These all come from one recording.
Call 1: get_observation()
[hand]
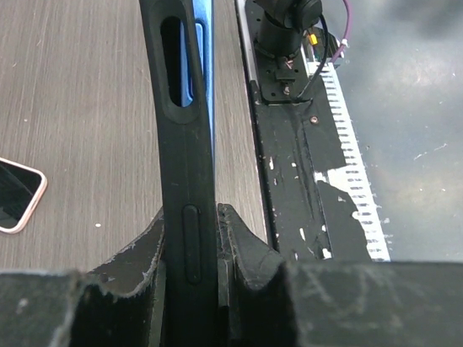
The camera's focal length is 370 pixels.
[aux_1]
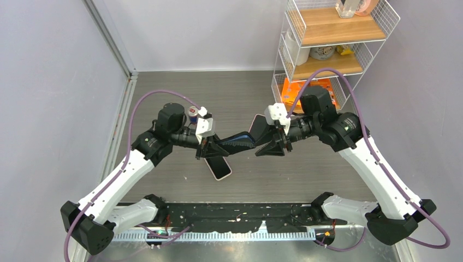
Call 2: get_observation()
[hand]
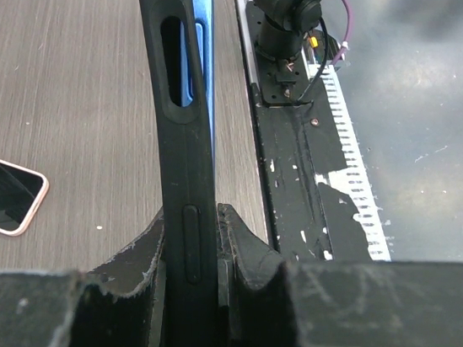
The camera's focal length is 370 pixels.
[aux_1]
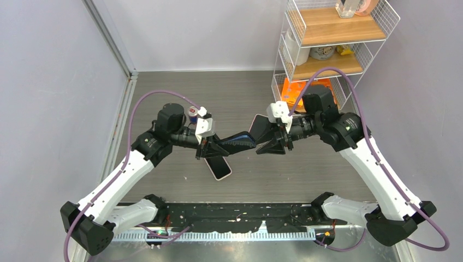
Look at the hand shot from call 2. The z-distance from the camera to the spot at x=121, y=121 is 46.6 cm.
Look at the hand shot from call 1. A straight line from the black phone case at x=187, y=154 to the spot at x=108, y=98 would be 43.4 cm long.
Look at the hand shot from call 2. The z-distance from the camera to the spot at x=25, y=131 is 44.2 cm.
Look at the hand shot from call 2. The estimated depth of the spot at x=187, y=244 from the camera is 8.1 cm.
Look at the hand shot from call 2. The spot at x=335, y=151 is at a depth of 48.2 cm.
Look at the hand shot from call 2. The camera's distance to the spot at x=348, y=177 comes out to 46.9 cm.
